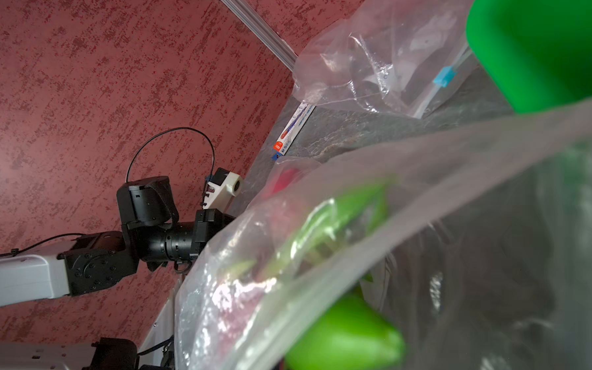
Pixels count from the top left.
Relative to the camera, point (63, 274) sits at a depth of 276 mm.
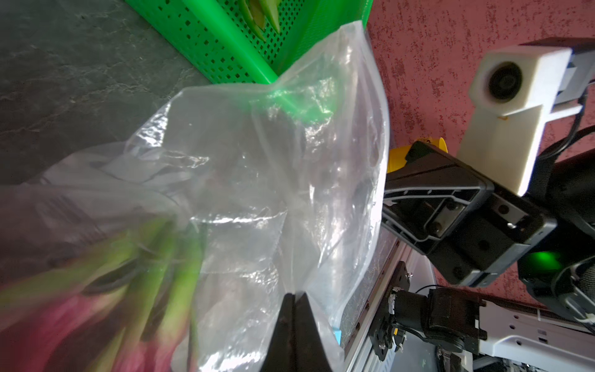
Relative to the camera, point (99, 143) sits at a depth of 152 mm.
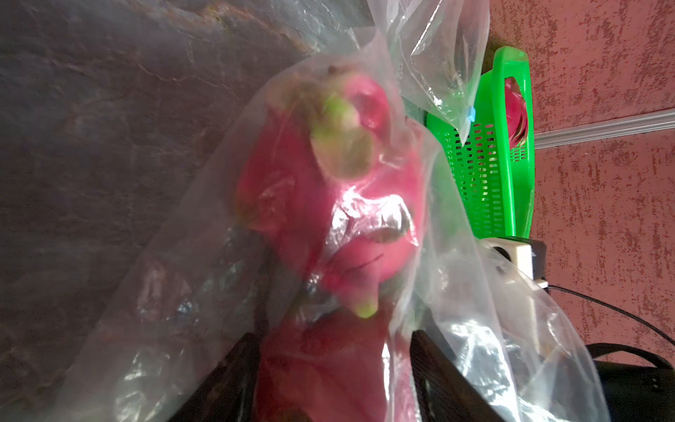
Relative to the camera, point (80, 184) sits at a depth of 92 mm.
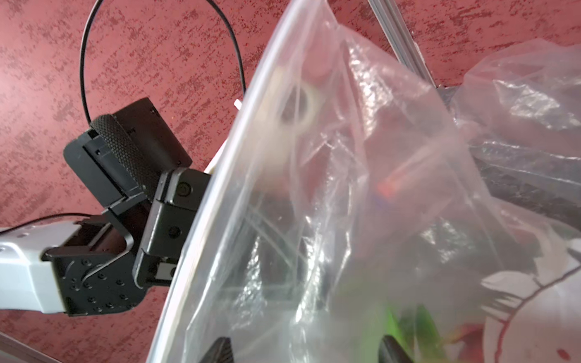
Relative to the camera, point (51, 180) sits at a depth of 536 mm.
